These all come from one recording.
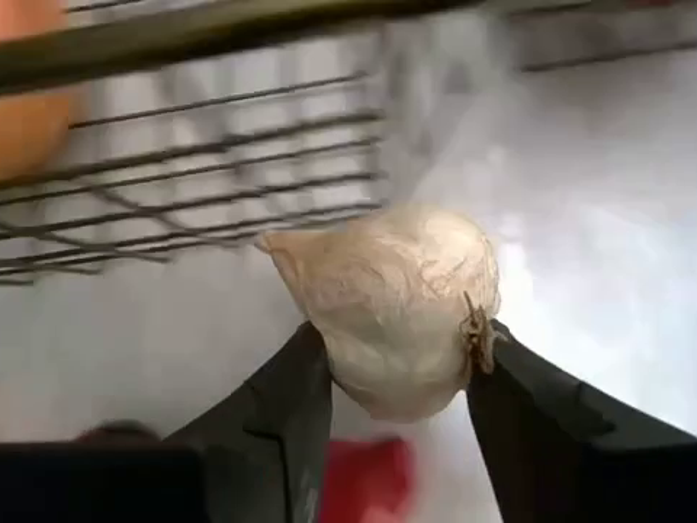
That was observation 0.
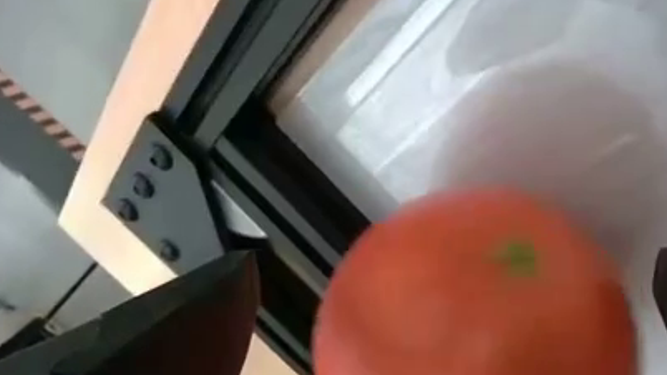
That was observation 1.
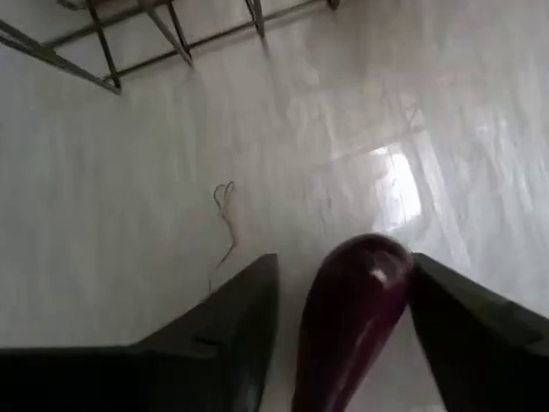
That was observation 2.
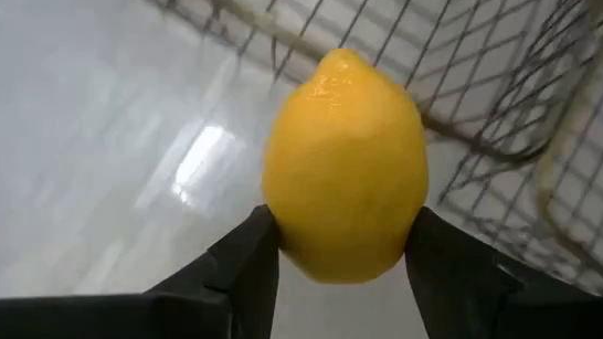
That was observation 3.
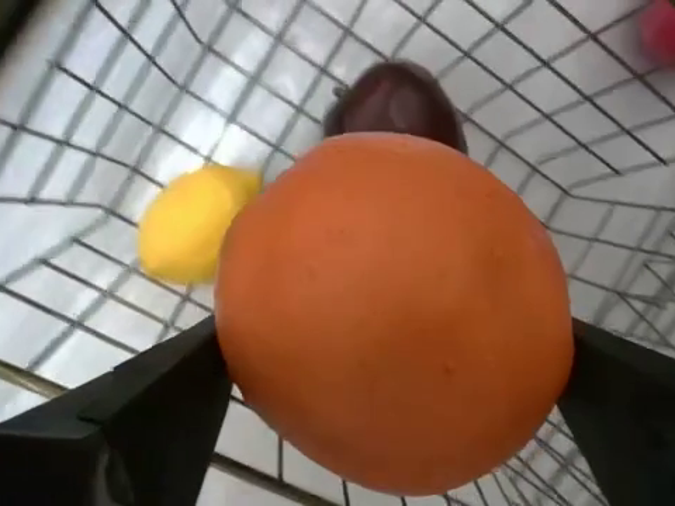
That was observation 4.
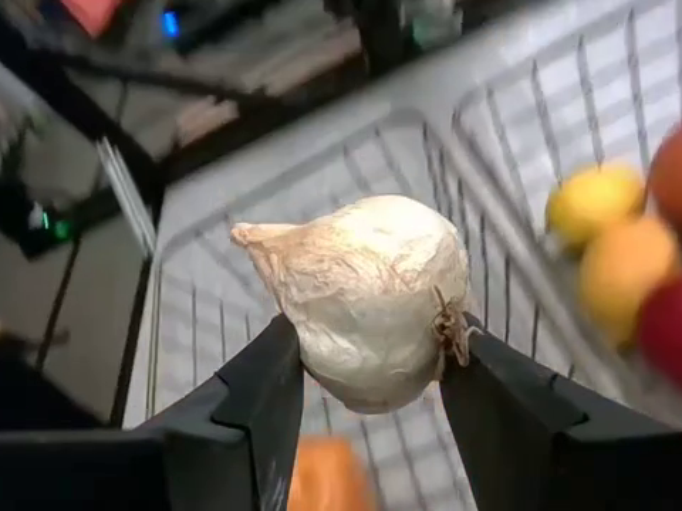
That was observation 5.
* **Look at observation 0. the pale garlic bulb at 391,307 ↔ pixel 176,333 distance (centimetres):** 10.4
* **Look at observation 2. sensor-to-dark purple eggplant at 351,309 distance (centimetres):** 9.2
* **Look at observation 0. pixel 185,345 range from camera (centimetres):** 16.5
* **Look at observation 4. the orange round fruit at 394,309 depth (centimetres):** 7.0
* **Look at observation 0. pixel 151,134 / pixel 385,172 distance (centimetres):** 9.5
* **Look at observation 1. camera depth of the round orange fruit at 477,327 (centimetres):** 9.4
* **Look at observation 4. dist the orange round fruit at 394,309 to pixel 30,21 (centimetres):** 25.8
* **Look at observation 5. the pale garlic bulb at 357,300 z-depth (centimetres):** 9.3
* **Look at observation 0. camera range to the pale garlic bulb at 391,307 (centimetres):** 9.0
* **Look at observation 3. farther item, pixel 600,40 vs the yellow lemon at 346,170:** pixel 600,40
